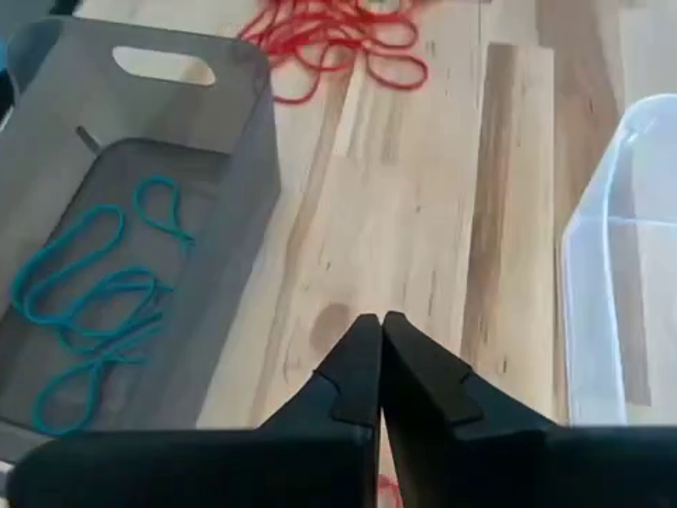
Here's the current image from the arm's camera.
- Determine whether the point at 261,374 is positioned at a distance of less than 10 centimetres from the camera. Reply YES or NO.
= NO.
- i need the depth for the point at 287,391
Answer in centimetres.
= 21.9
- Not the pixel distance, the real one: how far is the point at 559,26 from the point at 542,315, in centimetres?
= 21.7
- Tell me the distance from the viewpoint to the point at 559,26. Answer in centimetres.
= 31.8
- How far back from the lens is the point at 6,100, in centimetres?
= 31.6
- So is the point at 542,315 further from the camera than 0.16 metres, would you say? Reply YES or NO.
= YES.
